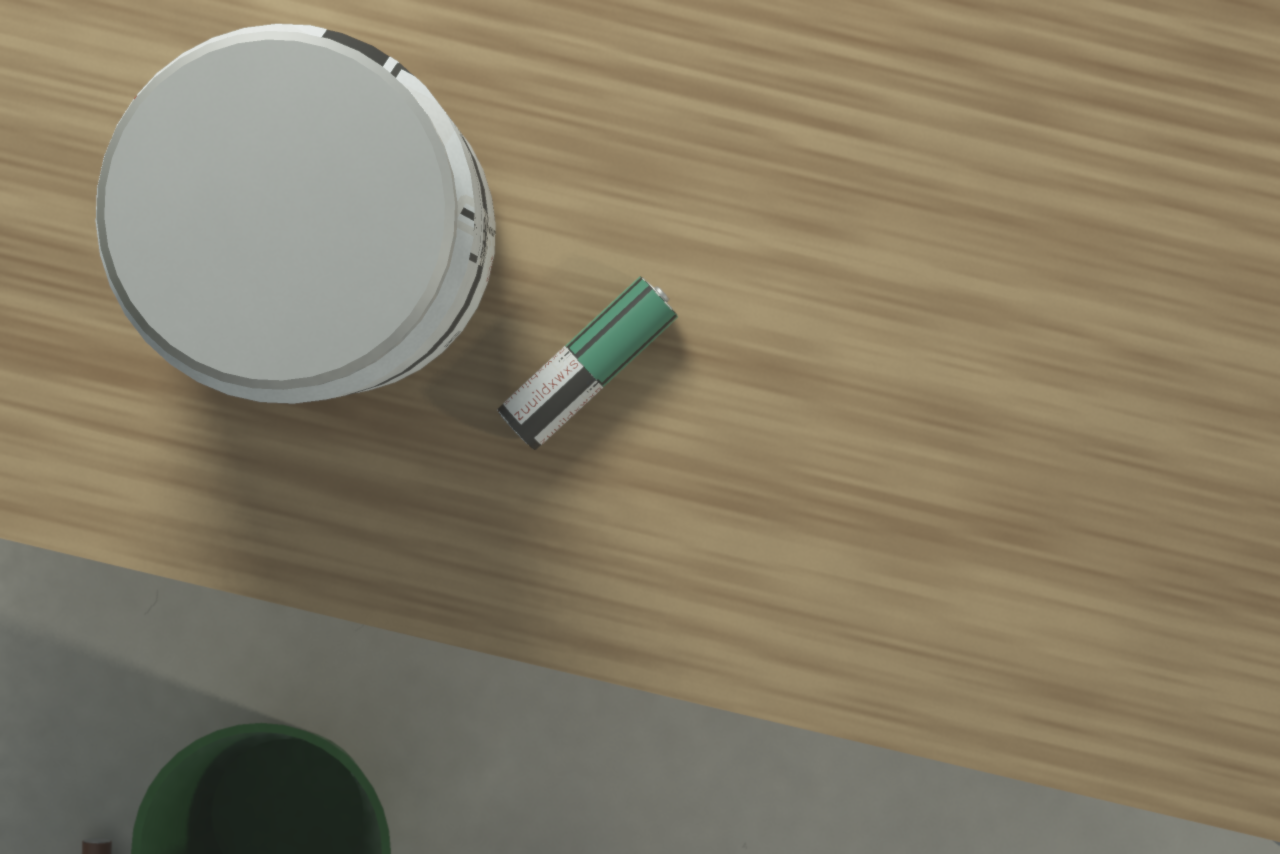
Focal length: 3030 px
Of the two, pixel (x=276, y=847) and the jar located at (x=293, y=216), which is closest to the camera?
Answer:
jar located at (x=293, y=216)
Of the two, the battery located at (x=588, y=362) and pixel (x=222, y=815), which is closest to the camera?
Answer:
battery located at (x=588, y=362)
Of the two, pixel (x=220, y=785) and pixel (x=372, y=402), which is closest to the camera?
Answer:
pixel (x=372, y=402)
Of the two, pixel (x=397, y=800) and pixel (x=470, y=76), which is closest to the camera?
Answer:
pixel (x=470, y=76)
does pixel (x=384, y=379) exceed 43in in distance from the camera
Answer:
No.
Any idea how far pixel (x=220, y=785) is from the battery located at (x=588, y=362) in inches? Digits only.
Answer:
14.9
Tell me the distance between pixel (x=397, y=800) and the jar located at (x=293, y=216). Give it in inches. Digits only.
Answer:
19.0
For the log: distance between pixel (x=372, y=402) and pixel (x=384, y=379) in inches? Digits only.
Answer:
3.4
